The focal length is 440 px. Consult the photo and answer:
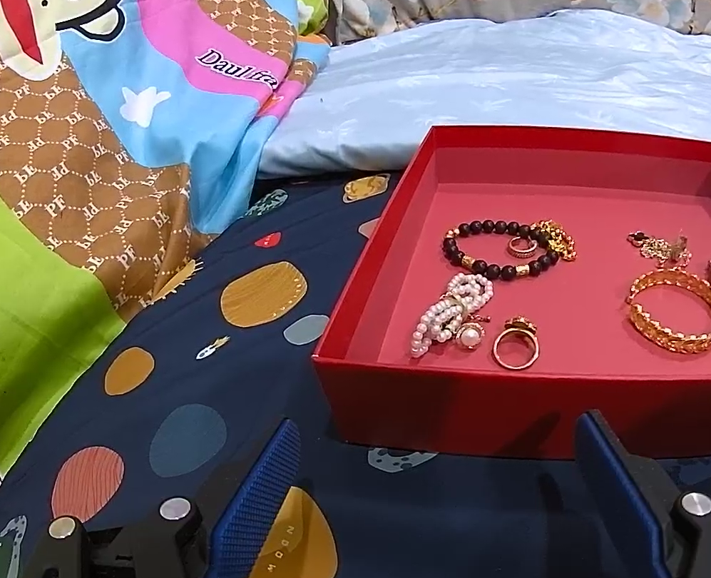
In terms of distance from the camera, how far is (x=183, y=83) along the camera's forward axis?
422 mm

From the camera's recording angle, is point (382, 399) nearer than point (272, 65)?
Yes

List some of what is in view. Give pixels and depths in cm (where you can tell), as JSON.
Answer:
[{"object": "red box", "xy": [612, 399], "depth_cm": 11.0}, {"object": "gold chain", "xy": [559, 239]}, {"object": "bunched pearl bracelet", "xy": [448, 314]}, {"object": "wide gold bangle", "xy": [677, 310]}, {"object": "gold ring", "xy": [514, 344]}, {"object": "dark beaded bracelet", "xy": [498, 250]}]

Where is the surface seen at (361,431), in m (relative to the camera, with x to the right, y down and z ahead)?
(0.001, 0.052, 0.156)

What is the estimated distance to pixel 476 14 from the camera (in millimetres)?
905

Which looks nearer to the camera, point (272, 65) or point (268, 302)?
point (268, 302)

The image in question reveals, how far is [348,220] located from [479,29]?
0.775 metres

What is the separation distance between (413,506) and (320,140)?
310 mm

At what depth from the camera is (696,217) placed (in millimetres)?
242

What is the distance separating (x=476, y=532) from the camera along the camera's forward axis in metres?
0.126

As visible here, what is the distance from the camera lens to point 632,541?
0.204 feet

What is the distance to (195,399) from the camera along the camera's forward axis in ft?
0.664

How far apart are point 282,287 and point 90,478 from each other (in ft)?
0.511

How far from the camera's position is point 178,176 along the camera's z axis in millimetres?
333

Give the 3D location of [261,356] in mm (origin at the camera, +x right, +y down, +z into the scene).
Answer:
(-48, 34, 218)

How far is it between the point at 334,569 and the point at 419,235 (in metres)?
0.204

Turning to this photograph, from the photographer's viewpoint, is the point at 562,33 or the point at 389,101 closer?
the point at 389,101

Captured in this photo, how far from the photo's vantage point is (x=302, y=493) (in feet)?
0.494
